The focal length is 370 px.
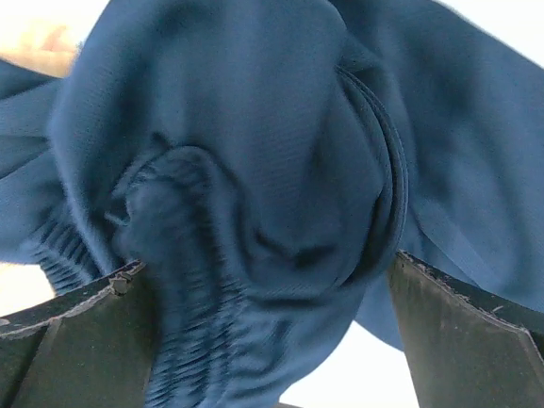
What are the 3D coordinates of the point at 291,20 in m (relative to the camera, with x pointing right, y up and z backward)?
(0.007, 0.063, -0.127)

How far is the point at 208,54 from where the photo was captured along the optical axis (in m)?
0.131

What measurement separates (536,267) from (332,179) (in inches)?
4.01

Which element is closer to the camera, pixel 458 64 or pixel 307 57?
pixel 307 57

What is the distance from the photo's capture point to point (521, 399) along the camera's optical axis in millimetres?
64

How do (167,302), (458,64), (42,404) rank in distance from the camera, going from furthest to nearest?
(458,64) → (167,302) → (42,404)

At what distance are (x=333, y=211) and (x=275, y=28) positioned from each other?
0.066 metres

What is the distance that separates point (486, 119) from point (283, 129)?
8.7cm

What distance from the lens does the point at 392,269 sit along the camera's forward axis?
142 millimetres

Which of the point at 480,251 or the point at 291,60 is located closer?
the point at 291,60

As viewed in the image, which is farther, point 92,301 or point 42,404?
point 92,301

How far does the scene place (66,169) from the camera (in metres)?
0.134

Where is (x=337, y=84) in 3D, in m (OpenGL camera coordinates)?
(0.023, 0.043, -0.133)

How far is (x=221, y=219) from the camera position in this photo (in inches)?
5.06

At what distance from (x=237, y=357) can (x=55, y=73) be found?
6.90 inches

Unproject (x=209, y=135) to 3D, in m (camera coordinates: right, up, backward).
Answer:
(-0.022, 0.025, -0.133)

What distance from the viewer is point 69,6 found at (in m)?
0.194

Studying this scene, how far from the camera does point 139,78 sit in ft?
0.439

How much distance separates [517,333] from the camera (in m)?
0.067

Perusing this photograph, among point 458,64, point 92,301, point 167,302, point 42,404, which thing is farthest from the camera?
point 458,64

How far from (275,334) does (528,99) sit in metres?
0.136

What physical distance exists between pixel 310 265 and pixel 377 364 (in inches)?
4.76

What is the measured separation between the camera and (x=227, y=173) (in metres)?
0.133
